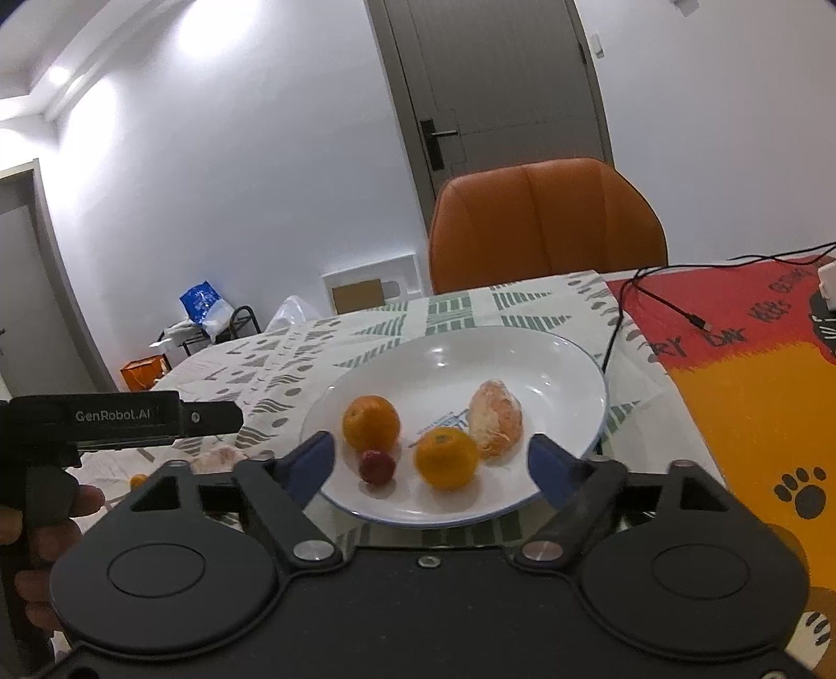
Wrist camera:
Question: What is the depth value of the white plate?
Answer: ~10.4 in.

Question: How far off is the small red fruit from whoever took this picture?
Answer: ~9.1 in.

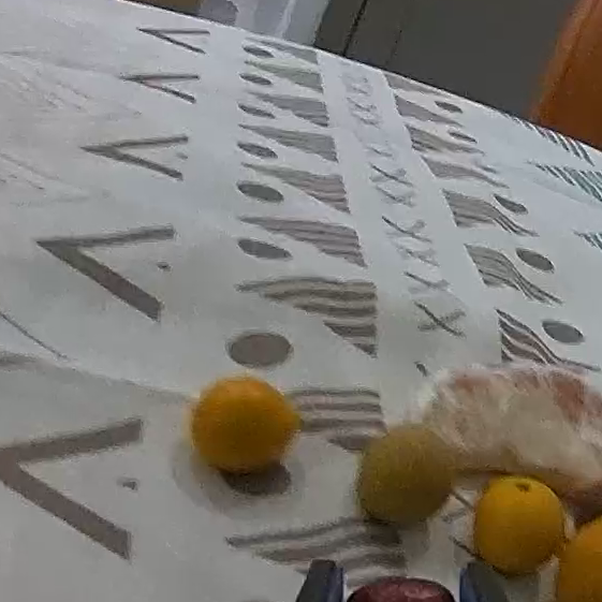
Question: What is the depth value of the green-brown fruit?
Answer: ~7.9 in.

